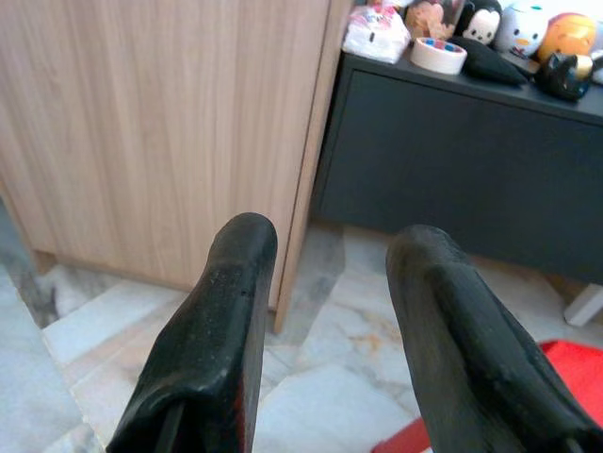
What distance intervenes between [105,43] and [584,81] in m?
0.77

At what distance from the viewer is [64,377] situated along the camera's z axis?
0.73m

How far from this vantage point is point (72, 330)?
80.1 centimetres

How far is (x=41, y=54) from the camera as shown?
543mm

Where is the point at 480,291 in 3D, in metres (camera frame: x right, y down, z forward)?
(0.032, 0.012, 0.069)

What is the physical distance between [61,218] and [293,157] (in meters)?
0.51

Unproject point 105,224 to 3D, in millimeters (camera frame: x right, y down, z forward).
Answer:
(-390, 2, 746)

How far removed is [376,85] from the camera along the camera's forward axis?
2.153 ft

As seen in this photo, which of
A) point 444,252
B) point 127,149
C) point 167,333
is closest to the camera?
point 167,333

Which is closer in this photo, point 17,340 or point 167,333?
point 167,333

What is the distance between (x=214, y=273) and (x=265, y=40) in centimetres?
47.0

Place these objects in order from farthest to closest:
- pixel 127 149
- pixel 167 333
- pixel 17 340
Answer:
pixel 17 340 > pixel 127 149 > pixel 167 333

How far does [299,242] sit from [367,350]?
0.35 metres

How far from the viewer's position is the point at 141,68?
0.53m

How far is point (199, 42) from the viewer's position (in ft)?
1.62

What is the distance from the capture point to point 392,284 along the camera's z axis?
4.10 inches

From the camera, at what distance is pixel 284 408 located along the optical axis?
2.450ft

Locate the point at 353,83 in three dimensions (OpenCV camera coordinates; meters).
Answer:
(0.087, -0.243, 0.661)

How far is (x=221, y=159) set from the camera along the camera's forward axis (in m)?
0.60

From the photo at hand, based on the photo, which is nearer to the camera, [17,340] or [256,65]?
[256,65]

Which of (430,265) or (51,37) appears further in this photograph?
(51,37)

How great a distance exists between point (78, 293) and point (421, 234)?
962mm

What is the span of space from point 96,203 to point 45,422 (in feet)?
1.30
